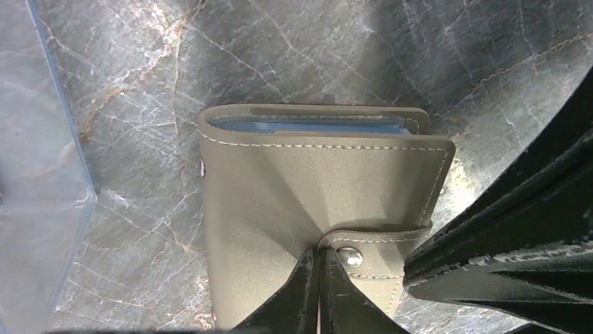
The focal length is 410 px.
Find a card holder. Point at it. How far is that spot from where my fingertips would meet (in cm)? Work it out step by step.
Where the fingertips would meet: pixel (319, 258), depth: about 14.9 cm
Card holder: pixel (325, 173), depth: about 12.6 cm
Forward = object depth - fingertip depth = 12.6 - 14.9 = -2.3 cm
Right of the fingertips: about 0.2 cm
Down from the fingertips: about -2.9 cm
Straight-line distance = sqrt(forward^2 + right^2 + down^2) = sqrt((-2.3)^2 + 0.2^2 + (-2.9)^2) = 3.7 cm
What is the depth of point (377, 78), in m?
0.13
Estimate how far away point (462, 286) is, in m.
0.12
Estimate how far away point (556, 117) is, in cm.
9.4
